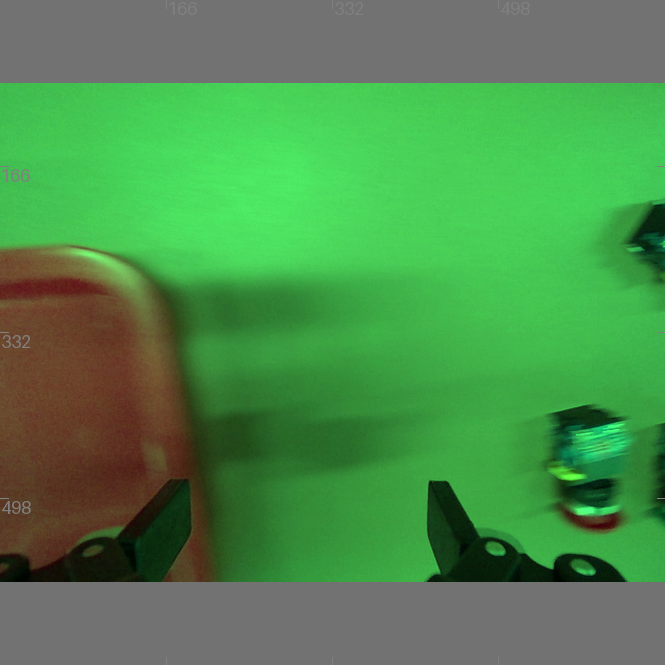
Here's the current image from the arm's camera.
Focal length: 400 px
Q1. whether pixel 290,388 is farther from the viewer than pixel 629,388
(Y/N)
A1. N.

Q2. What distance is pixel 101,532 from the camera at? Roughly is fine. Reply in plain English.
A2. From the lens, pixel 101,532 is about 0.23 m away.

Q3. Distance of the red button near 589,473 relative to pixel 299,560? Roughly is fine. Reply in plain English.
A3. The distance of pixel 299,560 from the red button near 589,473 is about 0.20 m.

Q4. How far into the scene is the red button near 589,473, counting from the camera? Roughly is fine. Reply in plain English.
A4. The red button near 589,473 is at a depth of 0.26 m.

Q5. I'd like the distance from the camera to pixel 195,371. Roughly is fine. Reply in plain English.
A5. The scene depth at pixel 195,371 is 0.22 m.

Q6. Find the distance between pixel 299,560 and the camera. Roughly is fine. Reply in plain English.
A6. The depth of pixel 299,560 is 0.26 m.

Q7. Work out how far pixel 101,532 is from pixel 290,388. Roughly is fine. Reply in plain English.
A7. Straight-line distance, pixel 101,532 to pixel 290,388: 0.13 m.

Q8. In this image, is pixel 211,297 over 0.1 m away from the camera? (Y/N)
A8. Y.

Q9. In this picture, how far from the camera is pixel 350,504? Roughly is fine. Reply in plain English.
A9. From where the picture was taken, pixel 350,504 is about 0.26 m away.

